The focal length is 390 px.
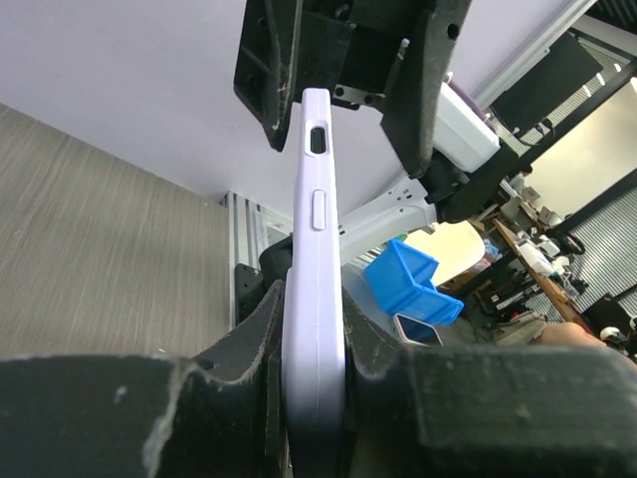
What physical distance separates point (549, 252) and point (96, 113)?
126.72 inches

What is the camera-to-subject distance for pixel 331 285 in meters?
0.091

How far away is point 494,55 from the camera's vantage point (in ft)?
2.377

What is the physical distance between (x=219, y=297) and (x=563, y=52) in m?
0.881

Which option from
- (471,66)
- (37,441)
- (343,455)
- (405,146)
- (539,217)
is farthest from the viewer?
(539,217)

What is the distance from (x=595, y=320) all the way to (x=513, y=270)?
40.02 inches

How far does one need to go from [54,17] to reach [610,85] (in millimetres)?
4963

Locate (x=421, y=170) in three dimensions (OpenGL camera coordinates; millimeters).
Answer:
(50, 34, -190)

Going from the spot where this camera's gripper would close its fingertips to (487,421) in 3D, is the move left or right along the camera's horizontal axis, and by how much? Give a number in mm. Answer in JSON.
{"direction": "right", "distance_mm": 17}

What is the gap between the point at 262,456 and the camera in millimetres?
69

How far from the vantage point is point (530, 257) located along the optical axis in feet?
8.793

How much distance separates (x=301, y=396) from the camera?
0.247 feet

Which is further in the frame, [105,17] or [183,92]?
[183,92]

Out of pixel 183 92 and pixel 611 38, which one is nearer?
pixel 183 92

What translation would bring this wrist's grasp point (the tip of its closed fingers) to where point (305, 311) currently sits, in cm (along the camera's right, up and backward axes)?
(0.0, 0.3, 6.3)

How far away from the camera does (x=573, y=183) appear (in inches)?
169.15

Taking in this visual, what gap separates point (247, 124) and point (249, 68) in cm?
54.0

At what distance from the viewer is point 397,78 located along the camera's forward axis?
0.223 m

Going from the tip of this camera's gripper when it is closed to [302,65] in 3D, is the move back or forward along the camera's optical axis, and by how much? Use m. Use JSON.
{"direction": "forward", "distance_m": 0.077}

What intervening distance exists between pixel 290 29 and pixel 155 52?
54.3cm

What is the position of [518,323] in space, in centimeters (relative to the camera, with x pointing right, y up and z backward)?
(186.0, -76.8, -363.5)

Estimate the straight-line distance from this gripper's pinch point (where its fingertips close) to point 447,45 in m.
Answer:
0.147

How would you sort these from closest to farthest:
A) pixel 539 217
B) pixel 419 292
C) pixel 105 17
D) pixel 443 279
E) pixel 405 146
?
1. pixel 405 146
2. pixel 105 17
3. pixel 419 292
4. pixel 443 279
5. pixel 539 217

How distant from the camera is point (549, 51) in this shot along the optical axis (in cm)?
84.8

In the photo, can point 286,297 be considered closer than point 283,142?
Yes

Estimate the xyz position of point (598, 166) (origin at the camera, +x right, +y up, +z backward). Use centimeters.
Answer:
(298.2, 79.3, -412.6)

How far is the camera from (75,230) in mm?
522
